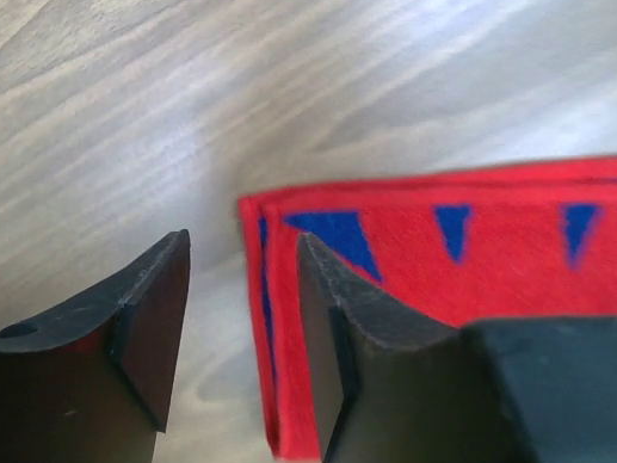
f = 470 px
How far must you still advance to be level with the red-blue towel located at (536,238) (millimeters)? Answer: Approx. 27 millimeters
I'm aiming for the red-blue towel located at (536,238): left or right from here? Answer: Right
